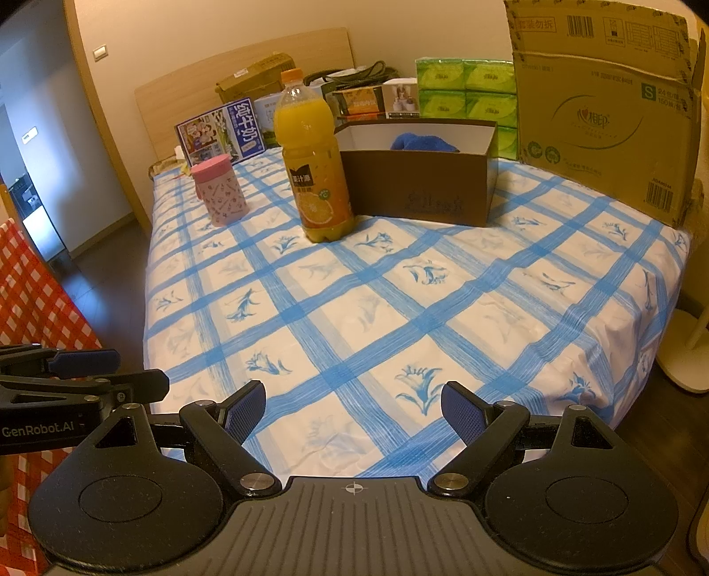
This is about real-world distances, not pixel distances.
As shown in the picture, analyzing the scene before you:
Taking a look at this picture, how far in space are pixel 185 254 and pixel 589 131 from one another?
83.0 cm

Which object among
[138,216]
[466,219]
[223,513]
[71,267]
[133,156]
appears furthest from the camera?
[71,267]

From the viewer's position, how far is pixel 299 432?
0.278 meters

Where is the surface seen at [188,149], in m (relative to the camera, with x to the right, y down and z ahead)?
(-0.559, -0.523, 0.926)

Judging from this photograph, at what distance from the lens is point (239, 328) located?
398mm

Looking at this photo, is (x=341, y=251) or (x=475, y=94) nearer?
(x=341, y=251)

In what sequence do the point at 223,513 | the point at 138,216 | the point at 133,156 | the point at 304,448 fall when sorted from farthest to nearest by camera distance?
the point at 138,216 → the point at 133,156 → the point at 304,448 → the point at 223,513

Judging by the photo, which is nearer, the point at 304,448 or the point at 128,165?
the point at 304,448

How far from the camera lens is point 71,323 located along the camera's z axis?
0.631 m

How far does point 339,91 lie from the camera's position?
89.8 centimetres

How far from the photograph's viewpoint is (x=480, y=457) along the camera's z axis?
69 mm

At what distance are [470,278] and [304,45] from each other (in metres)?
1.950

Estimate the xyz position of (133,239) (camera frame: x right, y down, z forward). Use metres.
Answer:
(-1.821, -0.544, 2.255)

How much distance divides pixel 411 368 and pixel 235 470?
262 mm

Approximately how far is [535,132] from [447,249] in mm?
431

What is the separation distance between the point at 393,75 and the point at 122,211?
2.529m

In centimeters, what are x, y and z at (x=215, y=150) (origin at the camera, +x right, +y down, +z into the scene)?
(-48.0, -53.4, 98.0)

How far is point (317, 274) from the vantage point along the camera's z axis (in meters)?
0.455

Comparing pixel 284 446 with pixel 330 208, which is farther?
pixel 330 208

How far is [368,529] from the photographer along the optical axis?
0.161 feet

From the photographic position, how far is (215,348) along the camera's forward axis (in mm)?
379

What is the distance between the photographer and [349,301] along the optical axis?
1.308 ft

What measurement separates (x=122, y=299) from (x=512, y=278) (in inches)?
81.06
